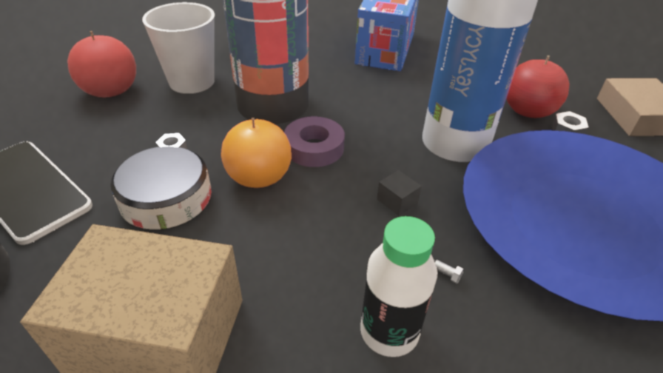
lens-to-plate at column 574, row 217 distance ... 44.2 cm
pixel column 178, row 209 compared to the nut at column 570, row 123, nearer ... pixel column 178, row 209
the box at column 635, row 104 depth ... 54.2 cm
real distance the can at column 161, row 187 to the plate at column 574, row 217 ... 38.2 cm
range to the can at column 161, row 187 ... 41.4 cm
pixel column 325, row 170 depth from viewpoint ... 48.9 cm
